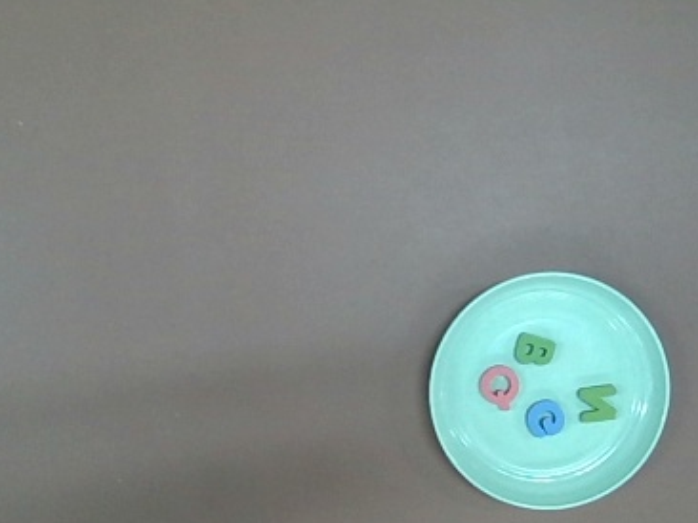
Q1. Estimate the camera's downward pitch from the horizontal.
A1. Roughly 86°

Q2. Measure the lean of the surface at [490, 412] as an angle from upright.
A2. Roughly 89°

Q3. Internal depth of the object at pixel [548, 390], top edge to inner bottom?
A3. Roughly 1.8 cm

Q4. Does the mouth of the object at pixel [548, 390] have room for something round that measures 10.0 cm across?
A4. Yes

